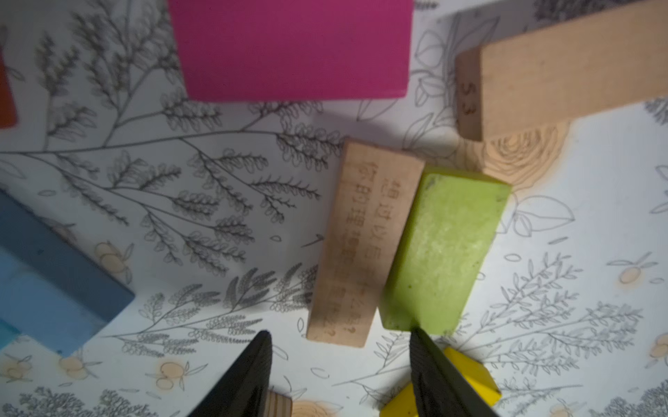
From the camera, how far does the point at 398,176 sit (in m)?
0.073

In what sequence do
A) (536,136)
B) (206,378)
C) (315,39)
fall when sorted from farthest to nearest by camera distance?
(206,378), (536,136), (315,39)

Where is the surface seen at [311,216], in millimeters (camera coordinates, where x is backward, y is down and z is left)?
(-92, 3, 10)

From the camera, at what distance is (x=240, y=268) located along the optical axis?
9.9cm

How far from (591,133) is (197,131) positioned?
13.8 cm

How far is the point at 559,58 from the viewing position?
0.062m

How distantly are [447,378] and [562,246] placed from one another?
0.076 metres

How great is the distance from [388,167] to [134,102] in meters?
0.084

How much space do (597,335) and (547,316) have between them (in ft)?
0.106

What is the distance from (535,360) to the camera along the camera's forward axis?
0.400 feet

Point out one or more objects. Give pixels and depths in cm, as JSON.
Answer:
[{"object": "engraved tan block", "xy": [362, 245], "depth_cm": 8.1}, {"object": "magenta block", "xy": [297, 46], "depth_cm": 5.9}, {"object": "green block", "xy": [444, 249], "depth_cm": 8.1}]

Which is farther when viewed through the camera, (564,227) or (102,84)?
(564,227)

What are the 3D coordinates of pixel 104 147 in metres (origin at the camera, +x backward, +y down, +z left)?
(-0.081, -0.019, 0.081)

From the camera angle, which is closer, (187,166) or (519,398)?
(187,166)

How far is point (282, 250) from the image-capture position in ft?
0.316

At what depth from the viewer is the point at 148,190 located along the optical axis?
0.086m

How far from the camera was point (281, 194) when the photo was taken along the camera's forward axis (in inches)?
3.46

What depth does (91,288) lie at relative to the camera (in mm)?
91
